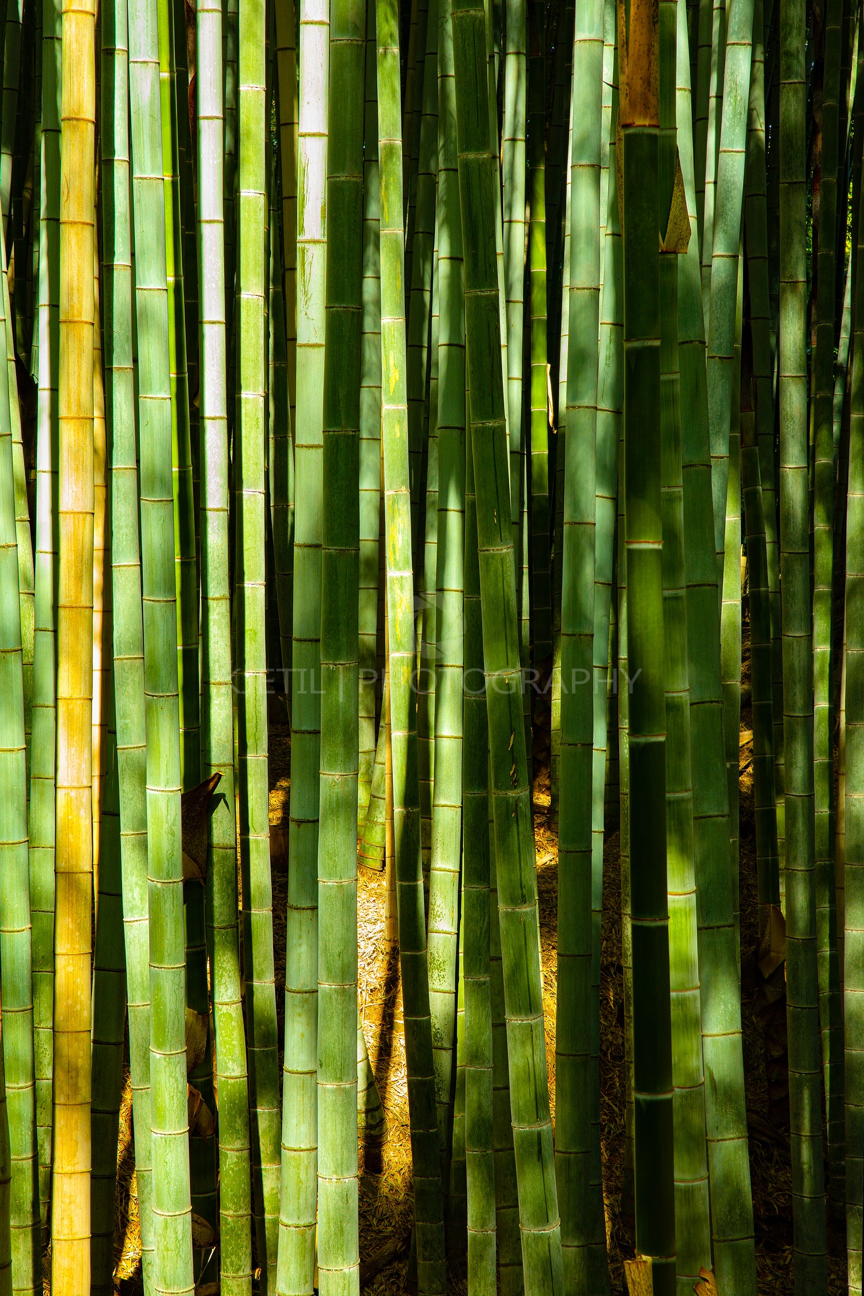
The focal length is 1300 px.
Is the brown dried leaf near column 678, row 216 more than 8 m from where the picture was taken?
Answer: no
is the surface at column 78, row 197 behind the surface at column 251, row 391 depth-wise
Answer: no
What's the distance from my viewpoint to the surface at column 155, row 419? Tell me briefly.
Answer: About 4.05 m from the camera.
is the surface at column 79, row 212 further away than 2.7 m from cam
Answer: yes
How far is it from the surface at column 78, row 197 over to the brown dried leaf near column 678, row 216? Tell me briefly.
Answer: approx 1.83 m
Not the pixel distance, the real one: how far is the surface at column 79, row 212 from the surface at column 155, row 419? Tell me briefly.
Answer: Close to 0.65 m.
